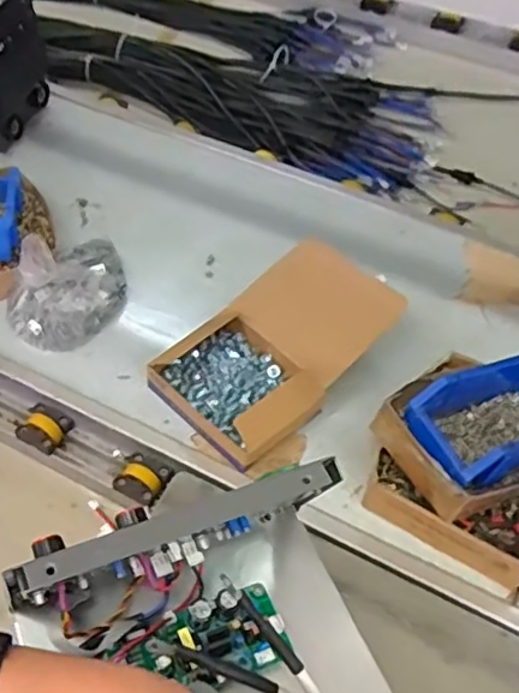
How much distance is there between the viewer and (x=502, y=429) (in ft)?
2.564

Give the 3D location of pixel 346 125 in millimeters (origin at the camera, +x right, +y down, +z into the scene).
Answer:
(139, -384, 1327)

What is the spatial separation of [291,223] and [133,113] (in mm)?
389

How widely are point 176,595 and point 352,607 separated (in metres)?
0.304

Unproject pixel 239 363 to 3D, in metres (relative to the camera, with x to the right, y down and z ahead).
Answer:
(-0.030, 0.024, 0.859)

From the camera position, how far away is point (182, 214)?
3.425ft

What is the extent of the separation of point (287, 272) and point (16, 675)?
65.2cm

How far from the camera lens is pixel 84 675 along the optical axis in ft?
1.043

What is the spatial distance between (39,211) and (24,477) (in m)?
0.378

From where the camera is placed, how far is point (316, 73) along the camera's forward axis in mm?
1428

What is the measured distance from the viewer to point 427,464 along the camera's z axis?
2.375ft

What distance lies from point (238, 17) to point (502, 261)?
2.611 ft

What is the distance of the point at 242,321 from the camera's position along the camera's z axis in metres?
0.877

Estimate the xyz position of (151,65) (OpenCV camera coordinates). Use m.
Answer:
(-0.216, -0.524, 1.356)

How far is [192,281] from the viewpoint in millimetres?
960

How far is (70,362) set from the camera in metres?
0.843

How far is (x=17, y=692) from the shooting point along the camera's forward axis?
11.79 inches

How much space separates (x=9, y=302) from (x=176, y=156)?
390 mm
